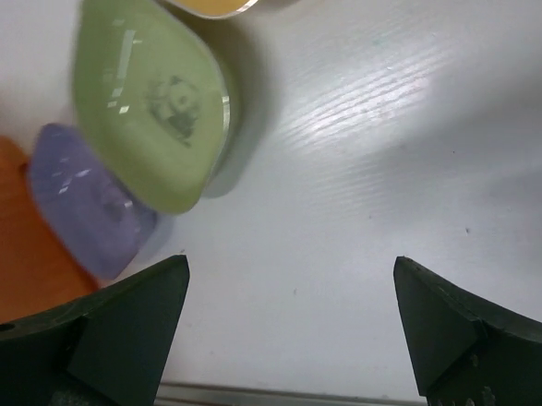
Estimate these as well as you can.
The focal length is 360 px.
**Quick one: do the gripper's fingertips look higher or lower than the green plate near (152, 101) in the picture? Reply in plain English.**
In the picture, the gripper's fingertips appear lower than the green plate near (152, 101).

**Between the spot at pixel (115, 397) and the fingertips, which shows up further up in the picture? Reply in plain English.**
The fingertips are further up in the picture.

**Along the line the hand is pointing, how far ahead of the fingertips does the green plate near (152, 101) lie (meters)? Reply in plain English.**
The forward distance from the fingertips along the gripper's pointing direction to the green plate near (152, 101) is 0.180 m.

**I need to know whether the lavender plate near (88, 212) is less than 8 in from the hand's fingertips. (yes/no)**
No.

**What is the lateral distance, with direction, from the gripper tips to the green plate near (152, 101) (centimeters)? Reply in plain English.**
The left/right displacement of the green plate near (152, 101) relative to the tool tip is 11.9 cm to the left.

